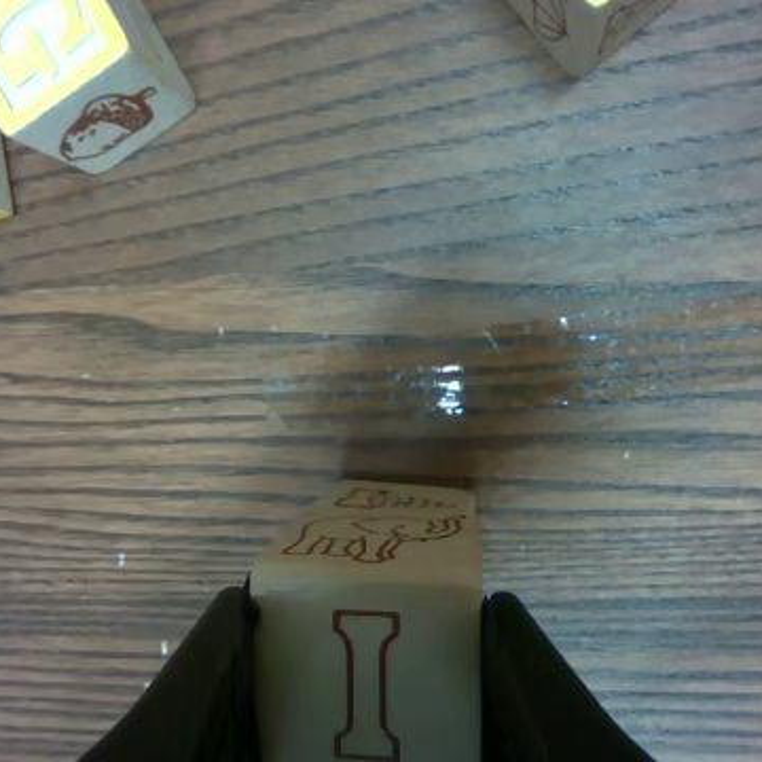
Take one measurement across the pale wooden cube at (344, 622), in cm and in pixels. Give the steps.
Real size ≈ 2.7 cm
Opposite edges: (259, 622), (479, 622)
Size in pixels = 479 − 259 = 220 px
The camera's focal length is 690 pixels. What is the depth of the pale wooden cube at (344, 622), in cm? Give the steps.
Distance from the camera = focal length × real size / size in pixels = 690 × 2.7 / 220 = 8.5 cm
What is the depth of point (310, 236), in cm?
15.0
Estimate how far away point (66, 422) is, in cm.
16.1
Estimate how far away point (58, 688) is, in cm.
16.3
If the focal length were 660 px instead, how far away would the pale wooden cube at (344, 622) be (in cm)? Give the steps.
Distance from the camera = focal length × real size / size in pixels = 660 × 2.7 / 220 = 8.1 cm
